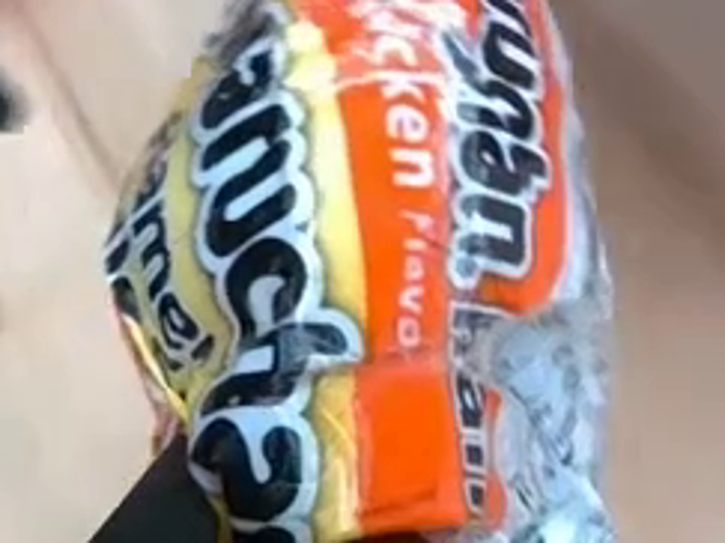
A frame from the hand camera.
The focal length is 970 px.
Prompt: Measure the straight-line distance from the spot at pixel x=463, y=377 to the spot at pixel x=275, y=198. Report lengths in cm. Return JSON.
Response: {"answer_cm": 2.4}

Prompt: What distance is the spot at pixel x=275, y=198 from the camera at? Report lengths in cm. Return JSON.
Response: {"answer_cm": 9.2}

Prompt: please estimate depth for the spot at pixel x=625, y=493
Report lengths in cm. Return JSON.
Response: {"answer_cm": 20.5}

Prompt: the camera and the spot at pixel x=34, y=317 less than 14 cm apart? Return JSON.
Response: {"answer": false}

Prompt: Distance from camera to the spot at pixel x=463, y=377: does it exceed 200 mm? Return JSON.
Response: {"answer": false}

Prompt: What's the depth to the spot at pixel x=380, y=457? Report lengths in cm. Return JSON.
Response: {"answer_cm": 8.4}

